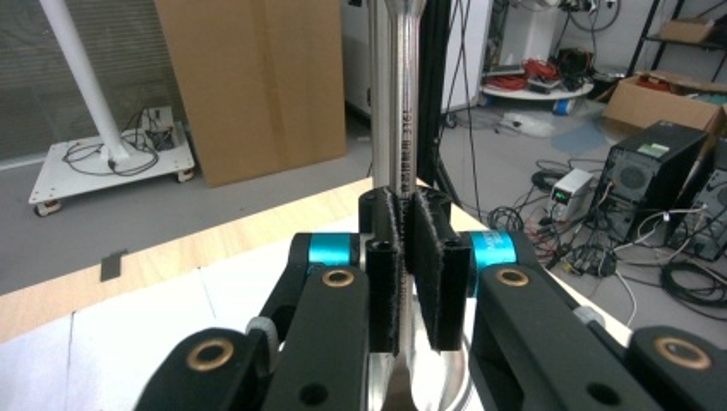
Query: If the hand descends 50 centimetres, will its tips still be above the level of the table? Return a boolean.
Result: False.
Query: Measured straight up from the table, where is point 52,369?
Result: Roughly 0.0 centimetres.
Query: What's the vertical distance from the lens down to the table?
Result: Roughly 27.4 centimetres.
